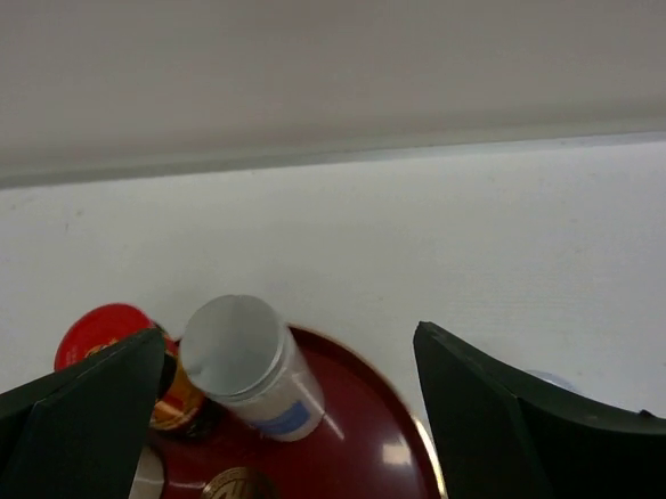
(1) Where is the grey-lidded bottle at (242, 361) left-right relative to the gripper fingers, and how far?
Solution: left: 26 mm
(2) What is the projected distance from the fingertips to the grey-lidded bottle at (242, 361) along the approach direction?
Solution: 35 mm
